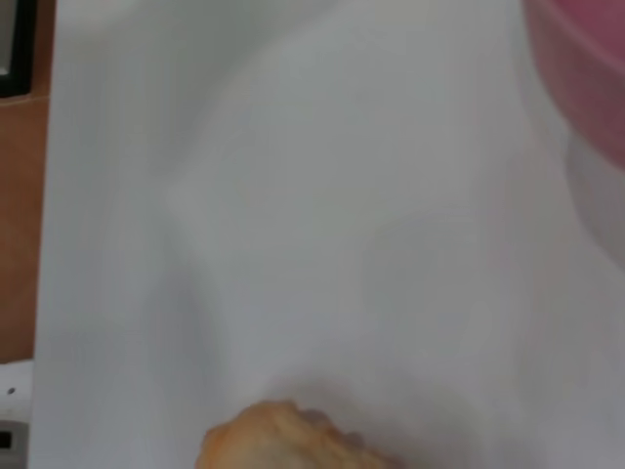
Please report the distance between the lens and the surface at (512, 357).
That's 23.5 cm.
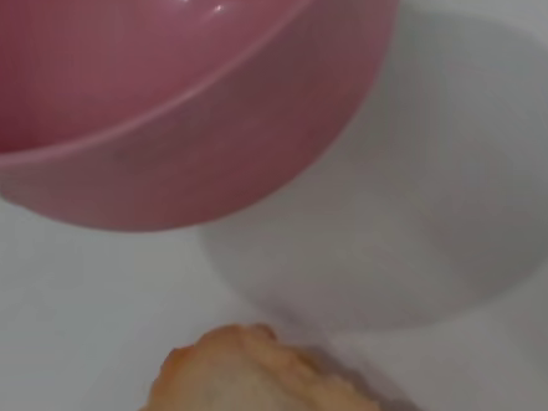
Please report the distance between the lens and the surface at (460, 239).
That's 24.6 cm.
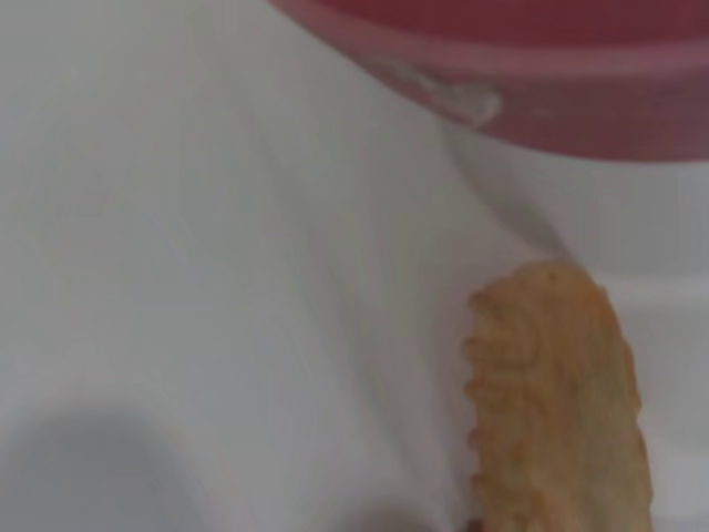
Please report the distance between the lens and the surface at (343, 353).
That's 23.4 cm.
